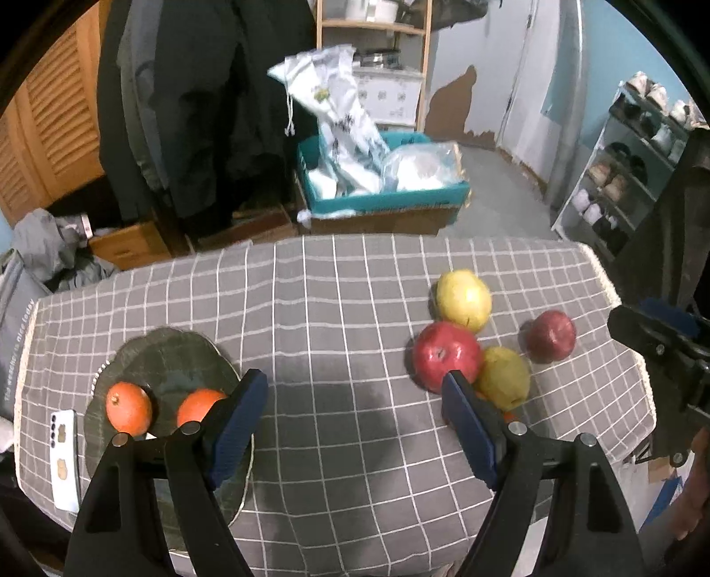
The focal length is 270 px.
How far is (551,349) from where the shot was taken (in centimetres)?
27.0

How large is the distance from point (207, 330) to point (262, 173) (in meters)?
0.438

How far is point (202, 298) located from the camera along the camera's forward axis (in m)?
0.318

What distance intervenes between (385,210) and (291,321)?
13.03 inches

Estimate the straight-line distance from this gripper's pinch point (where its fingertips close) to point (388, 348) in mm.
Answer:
178

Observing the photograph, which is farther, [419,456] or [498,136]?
[498,136]

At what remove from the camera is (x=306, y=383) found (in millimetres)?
257

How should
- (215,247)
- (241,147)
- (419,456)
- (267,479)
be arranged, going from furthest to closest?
(215,247), (241,147), (419,456), (267,479)

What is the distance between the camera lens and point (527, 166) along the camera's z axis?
137.5cm

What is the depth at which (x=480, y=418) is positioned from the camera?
76 mm

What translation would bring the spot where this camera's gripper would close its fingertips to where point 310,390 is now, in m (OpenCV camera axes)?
(-0.042, 0.054, 0.123)

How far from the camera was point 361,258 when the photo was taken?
359 millimetres

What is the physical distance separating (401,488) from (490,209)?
4.013ft

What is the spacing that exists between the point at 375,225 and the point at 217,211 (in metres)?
0.487

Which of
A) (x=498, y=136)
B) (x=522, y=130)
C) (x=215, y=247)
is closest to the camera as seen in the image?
(x=215, y=247)

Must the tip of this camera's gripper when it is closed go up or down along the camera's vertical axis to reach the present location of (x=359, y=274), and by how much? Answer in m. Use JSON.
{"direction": "up", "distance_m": 0.067}

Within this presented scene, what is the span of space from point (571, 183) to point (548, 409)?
4.635ft

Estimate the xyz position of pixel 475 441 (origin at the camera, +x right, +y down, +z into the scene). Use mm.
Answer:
(40, 46, 73)

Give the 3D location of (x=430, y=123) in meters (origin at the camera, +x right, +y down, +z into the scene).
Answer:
(0.477, -1.098, 1.387)

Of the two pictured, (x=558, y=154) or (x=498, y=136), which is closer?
(x=558, y=154)

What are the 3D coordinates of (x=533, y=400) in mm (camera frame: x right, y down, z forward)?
(227, 127, 273)

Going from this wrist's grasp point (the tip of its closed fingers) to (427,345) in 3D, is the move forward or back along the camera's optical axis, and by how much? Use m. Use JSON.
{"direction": "forward", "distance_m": 0.121}

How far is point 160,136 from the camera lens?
348mm

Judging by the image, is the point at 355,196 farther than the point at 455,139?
No

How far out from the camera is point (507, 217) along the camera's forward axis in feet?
3.543

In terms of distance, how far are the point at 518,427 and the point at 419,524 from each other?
204 mm

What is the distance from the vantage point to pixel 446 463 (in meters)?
0.230
